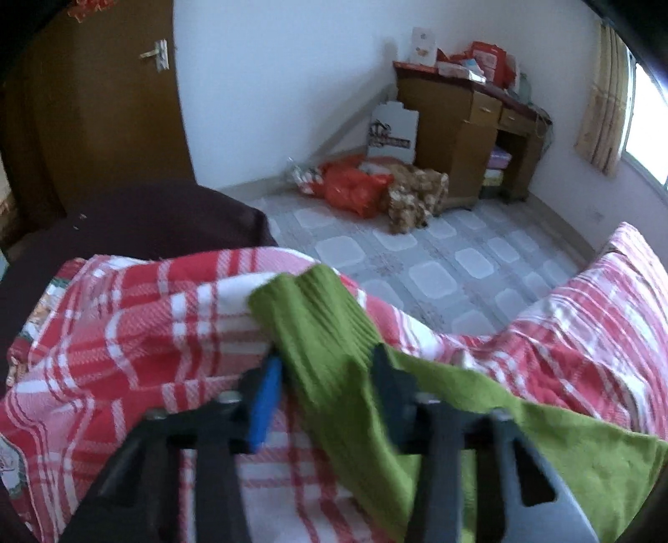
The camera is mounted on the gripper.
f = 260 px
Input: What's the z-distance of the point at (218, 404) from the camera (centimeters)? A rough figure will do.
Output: 7 cm
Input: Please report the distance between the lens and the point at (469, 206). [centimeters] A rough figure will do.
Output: 130 cm
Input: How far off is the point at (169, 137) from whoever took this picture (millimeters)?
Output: 795 mm
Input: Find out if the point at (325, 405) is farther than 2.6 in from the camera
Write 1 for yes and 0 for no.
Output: 1
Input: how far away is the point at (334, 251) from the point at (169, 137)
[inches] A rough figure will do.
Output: 34 in
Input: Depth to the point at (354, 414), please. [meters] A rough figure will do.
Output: 0.09 m
